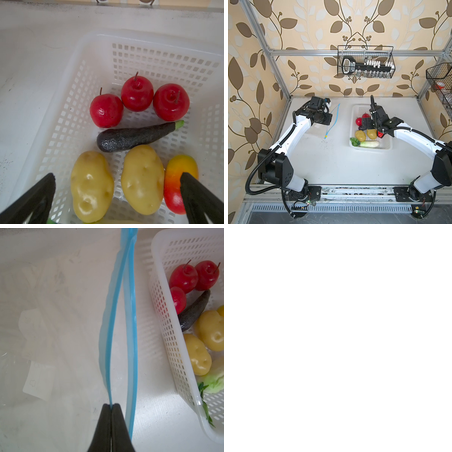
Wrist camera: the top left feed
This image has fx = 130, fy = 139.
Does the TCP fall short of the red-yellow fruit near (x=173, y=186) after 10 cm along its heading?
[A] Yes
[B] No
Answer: [B]
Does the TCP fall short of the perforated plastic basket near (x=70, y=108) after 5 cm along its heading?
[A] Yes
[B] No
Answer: [A]
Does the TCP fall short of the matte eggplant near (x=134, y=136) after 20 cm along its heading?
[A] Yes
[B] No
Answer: [B]
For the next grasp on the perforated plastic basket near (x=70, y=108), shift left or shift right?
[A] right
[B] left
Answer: [B]
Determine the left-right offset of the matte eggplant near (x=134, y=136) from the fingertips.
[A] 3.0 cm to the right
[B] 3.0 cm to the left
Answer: [A]
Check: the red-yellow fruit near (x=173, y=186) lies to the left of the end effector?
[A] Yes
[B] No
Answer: [B]
